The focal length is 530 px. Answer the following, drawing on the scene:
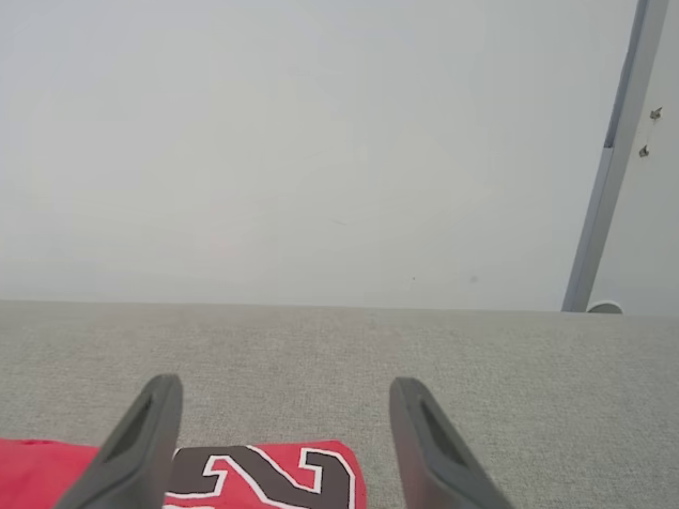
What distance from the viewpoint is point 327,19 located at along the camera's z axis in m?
0.520

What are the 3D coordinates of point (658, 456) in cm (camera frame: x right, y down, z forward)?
(16.5, 10.5, 27.7)

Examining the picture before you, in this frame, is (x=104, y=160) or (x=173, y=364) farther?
(x=104, y=160)

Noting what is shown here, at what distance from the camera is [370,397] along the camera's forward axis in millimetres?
311

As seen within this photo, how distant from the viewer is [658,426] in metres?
0.301

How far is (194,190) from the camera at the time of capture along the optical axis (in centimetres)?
58.2

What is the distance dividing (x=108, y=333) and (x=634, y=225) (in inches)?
22.43

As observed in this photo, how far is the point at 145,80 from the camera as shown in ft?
1.770

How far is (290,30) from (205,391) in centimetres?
36.0

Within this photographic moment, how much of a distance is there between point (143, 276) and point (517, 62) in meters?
0.451

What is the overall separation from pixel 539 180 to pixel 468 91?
11.6 centimetres

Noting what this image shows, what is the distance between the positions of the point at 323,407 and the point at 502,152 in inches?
14.36

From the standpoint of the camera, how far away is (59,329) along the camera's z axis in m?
0.391

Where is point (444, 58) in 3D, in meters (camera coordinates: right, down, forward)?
(0.094, -0.178, 0.533)

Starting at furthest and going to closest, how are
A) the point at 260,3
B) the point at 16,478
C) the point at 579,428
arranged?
the point at 260,3, the point at 579,428, the point at 16,478

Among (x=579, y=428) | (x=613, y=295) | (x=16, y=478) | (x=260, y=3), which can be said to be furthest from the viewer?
(x=613, y=295)

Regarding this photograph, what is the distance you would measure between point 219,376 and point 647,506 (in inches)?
9.46

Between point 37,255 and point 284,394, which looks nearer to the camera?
point 284,394

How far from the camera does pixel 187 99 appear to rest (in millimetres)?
547

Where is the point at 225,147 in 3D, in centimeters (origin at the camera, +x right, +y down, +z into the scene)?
(-12.1, -11.2, 56.4)

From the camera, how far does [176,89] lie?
54.3 centimetres

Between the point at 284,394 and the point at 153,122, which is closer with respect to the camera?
the point at 284,394

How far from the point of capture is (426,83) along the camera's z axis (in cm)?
54.1
